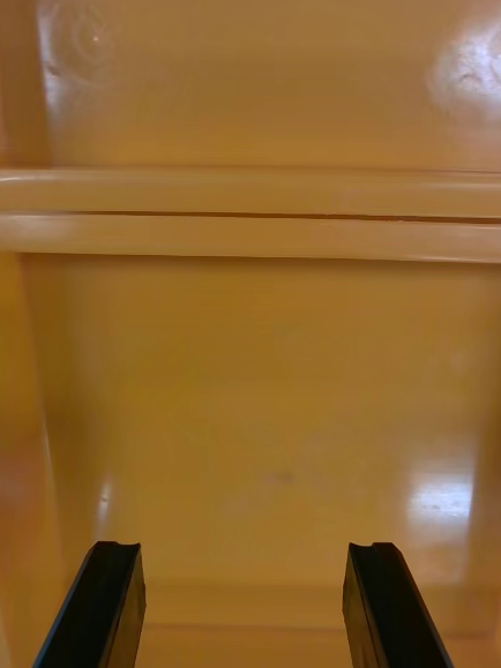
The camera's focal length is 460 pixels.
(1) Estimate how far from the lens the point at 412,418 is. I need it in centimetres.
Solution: 27.2
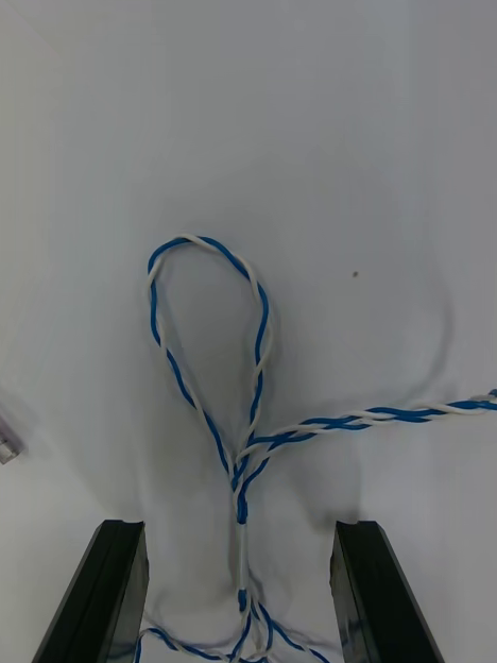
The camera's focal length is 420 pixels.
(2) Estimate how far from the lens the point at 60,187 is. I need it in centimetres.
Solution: 8.7
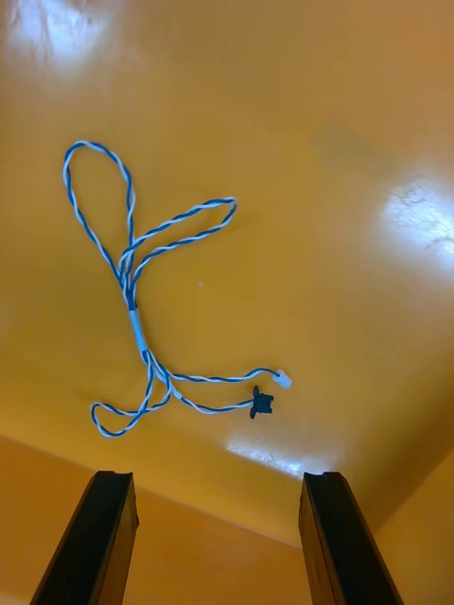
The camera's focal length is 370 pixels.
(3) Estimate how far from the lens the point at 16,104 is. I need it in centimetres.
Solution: 14.3
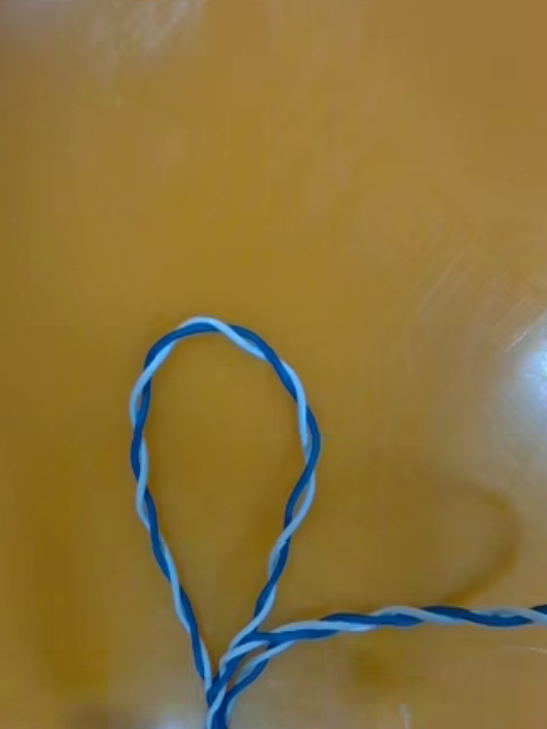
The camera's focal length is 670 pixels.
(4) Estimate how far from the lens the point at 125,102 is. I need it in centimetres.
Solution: 8.9
